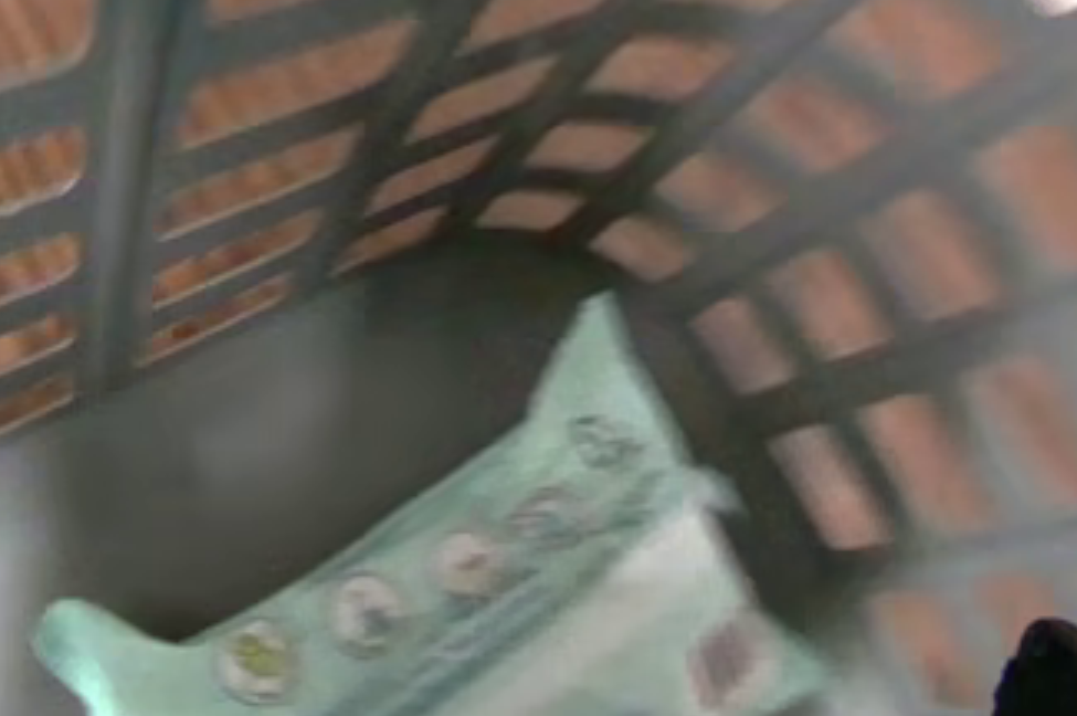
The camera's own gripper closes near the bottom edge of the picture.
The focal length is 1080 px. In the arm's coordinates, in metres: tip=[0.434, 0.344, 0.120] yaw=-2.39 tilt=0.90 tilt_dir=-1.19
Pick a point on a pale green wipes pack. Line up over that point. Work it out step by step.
Pale green wipes pack: pixel (472, 648)
Going straight down, the gripper lands at: (269, 688)
Offset right in the image ≈ 0.032 m
Offset up in the image ≈ 0.007 m
Image right, in the arm's axes = (cos(yaw), sin(yaw)) = (cos(-2.39), sin(-2.39)) = (-0.731, -0.683)
Image up, in the arm's axes = (-sin(yaw), cos(yaw)) = (0.683, -0.731)
Move = offset right × image right + offset up × image up = 0.032 × (-0.731, -0.683) + 0.007 × (0.683, -0.731) = (-0.019, -0.027) m
New position = tip + move = (0.434, 0.344) + (-0.019, -0.027) = (0.415, 0.317) m
Length of the move = √((-0.019)² + (-0.027)²) = 0.033 m
Lined up before moving (within 0.02 m)? 0.033 ≥ 0.02, so no
